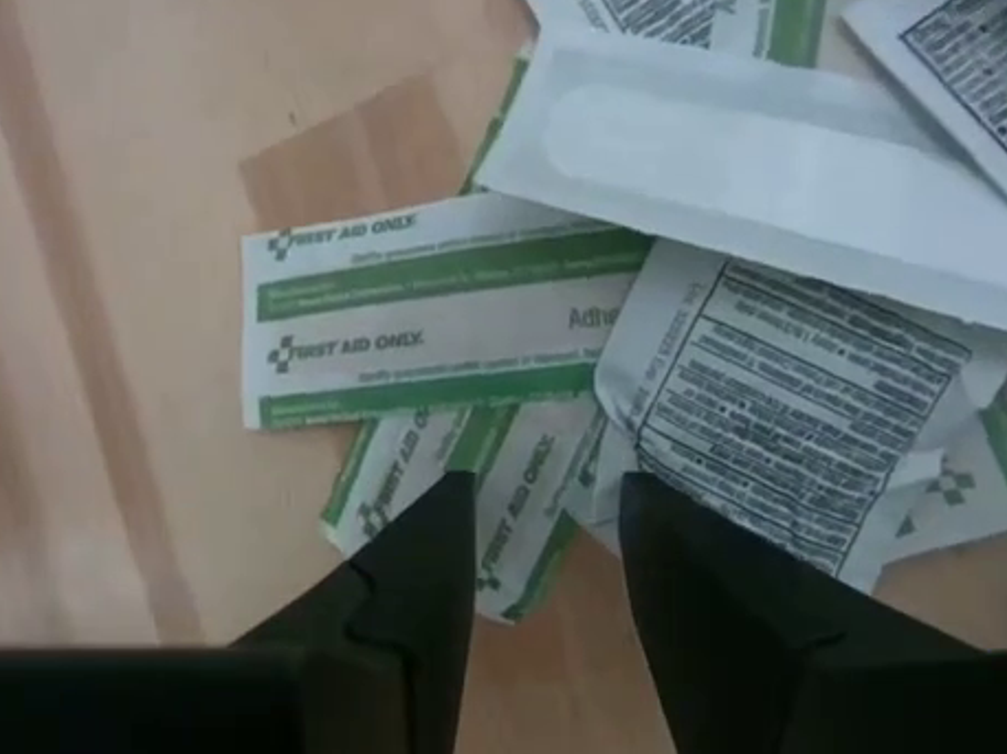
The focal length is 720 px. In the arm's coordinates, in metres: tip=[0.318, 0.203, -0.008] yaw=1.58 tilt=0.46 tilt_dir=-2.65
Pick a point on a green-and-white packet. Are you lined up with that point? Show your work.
Green-and-white packet: at (528, 442)
Going straight down, the gripper lands at: (551, 499)
Error right in the image ≈ -0.003 m
Error up in the image ≈ 0.009 m
Image right, in the arm's axes = (cos(yaw), sin(yaw)) = (cos(1.58), sin(1.58)) = (-0.009, 1.000)
Image up, in the arm's axes = (-sin(yaw), cos(yaw)) = (-1.000, -0.009)
Move = error right × image right + error up × image up = -0.003 × (-0.009, 1.000) + 0.009 × (-1.000, -0.009) = (-0.009, -0.003) m
Target = tip + move = (0.318, 0.203) + (-0.009, -0.003) = (0.309, 0.200) m
Distance to move = √((-0.009)² + (-0.003)²) = 0.009 m
Lined up (within 0.02 m)? 0.009 < 0.02, so yes
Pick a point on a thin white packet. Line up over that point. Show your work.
Thin white packet: at (792, 390)
Going straight down, the gripper lands at: (551, 499)
Error right in the image ≈ 0.035 m
Error up in the image ≈ 0.017 m
Image right, in the arm's axes = (cos(yaw), sin(yaw)) = (cos(1.58), sin(1.58)) = (-0.009, 1.000)
Image up, in the arm's axes = (-sin(yaw), cos(yaw)) = (-1.000, -0.009)
Move = error right × image right + error up × image up = 0.035 × (-0.009, 1.000) + 0.017 × (-1.000, -0.009) = (-0.017, 0.035) m
Target = tip + move = (0.318, 0.203) + (-0.017, 0.035) = (0.301, 0.238) m
Distance to move = √((-0.017)² + 0.035²) = 0.039 m
Lined up before moving (within 0.02 m)? 0.039 ≥ 0.02, so no
